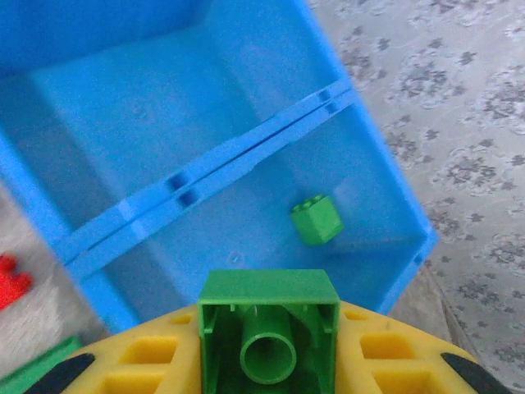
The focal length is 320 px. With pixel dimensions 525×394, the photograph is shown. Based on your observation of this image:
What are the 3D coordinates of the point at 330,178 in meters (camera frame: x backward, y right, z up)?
(-0.320, 0.067, 0.019)

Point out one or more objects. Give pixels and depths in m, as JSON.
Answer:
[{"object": "green lego", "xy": [269, 328], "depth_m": 0.073}]

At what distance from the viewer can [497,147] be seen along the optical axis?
0.328 m

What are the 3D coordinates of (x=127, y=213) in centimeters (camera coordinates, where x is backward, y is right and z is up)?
(-15.6, -6.7, -0.8)

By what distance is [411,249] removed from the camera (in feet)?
0.878

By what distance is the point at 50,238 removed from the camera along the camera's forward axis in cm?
18.6

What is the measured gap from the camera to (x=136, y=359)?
6.9 cm

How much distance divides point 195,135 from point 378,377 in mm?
273

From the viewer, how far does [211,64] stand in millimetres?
322

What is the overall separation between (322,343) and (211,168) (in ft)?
0.413

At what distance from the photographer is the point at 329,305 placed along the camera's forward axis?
74mm

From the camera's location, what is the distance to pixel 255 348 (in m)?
0.082

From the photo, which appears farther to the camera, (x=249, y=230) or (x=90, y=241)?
(x=249, y=230)

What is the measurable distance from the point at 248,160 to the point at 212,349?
0.438ft

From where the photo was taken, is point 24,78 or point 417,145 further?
point 417,145

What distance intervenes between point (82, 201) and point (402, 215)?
0.265 metres

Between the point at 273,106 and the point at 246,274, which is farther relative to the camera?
the point at 273,106

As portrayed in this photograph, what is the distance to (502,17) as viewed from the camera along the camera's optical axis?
0.904ft
